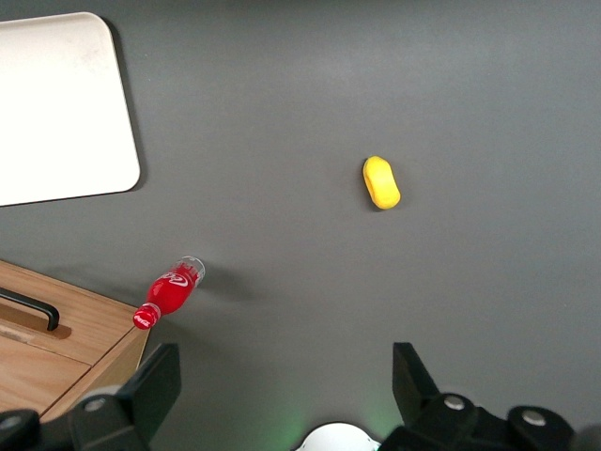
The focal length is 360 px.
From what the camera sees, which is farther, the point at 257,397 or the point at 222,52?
the point at 257,397

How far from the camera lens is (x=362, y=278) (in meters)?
0.631

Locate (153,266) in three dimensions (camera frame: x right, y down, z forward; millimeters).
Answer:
(-260, 69, 620)

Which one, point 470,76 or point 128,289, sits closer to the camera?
point 470,76

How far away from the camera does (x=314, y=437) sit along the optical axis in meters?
0.677

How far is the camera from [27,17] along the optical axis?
534 mm

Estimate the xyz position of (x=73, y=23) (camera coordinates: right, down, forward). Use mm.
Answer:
(-346, -304, 537)

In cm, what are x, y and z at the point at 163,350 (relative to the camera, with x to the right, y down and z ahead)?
(-5.1, 4.5, 13.0)

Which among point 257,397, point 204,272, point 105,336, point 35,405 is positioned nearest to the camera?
point 35,405

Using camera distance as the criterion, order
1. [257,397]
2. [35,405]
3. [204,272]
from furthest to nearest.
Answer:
[257,397] → [204,272] → [35,405]

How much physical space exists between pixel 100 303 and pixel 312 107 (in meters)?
0.479

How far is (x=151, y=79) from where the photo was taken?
0.557m

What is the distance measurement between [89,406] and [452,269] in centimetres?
62.0

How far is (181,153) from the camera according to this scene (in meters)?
0.581

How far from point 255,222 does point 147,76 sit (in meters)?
0.281

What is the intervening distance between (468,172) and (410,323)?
28.1 cm

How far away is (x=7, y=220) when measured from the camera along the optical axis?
23.60 inches

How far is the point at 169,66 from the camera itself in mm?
553

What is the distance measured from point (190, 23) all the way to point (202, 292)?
43.2 cm

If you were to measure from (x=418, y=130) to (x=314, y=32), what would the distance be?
0.221 meters

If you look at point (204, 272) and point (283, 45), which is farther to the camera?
point (204, 272)

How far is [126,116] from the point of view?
0.565 metres

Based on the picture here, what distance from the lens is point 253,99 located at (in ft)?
1.855
